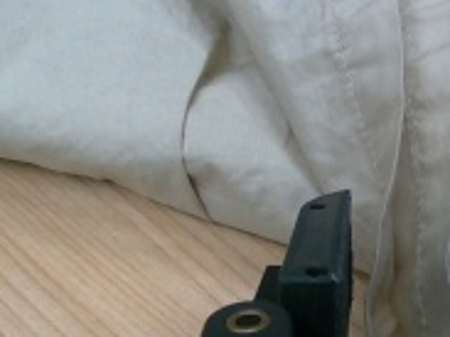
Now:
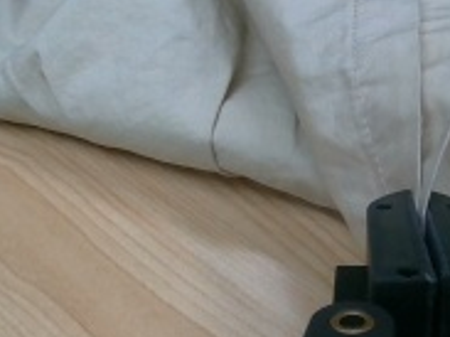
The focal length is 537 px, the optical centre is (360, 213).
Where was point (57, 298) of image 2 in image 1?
out of view
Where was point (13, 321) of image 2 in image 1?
out of view
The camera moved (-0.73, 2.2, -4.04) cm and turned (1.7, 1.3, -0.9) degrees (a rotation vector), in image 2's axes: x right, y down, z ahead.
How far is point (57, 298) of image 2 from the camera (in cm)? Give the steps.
In image 1: out of view, so can't triangulate
Depth by eye ~ 15.9 cm
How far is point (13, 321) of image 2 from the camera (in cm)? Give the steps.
In image 1: out of view, so can't triangulate
Depth by eye ~ 15.4 cm
